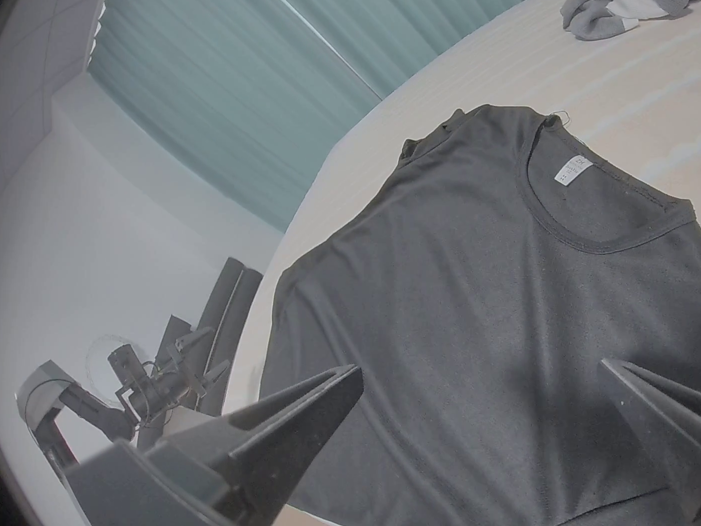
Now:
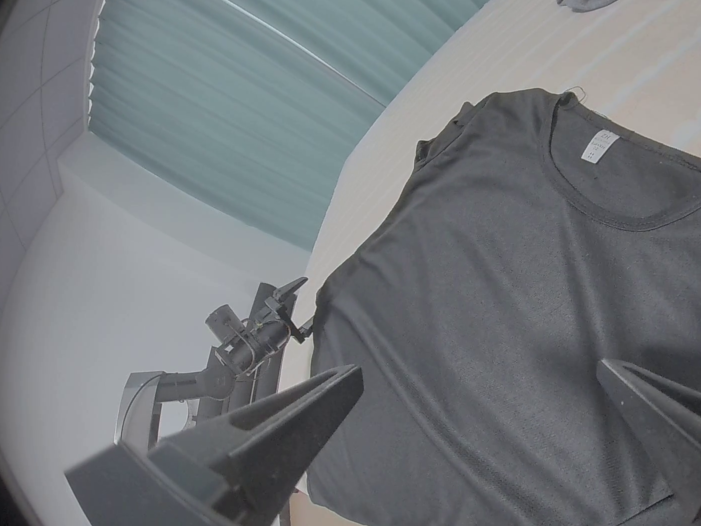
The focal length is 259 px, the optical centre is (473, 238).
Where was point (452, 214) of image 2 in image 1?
[425, 214]
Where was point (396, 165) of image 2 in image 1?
[382, 159]
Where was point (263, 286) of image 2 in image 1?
[230, 263]
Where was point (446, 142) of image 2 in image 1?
[432, 144]
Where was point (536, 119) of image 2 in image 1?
[520, 135]
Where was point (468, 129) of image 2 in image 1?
[455, 135]
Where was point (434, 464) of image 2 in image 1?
[375, 455]
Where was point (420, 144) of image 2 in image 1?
[407, 143]
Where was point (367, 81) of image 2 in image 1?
[368, 72]
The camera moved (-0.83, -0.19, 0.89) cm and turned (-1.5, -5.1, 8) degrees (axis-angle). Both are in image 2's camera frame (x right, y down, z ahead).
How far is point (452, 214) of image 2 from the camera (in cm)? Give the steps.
In image 1: (425, 214)
Lens distortion: small
With the camera's turn undone = (425, 214) rotated by (1.5, 5.1, -8) degrees = (445, 213)
Shift in x = 445 - 452 = -7 px, too small to triangulate
Depth ≈ 29.5 cm
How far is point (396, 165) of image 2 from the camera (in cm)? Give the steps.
In image 1: (382, 159)
Lens distortion: small
With the camera's turn undone = (382, 159) rotated by (1.5, 5.1, -8) degrees = (396, 166)
Shift in y = 166 - 165 = 1 px, too small to triangulate
Depth ≈ 55.7 cm
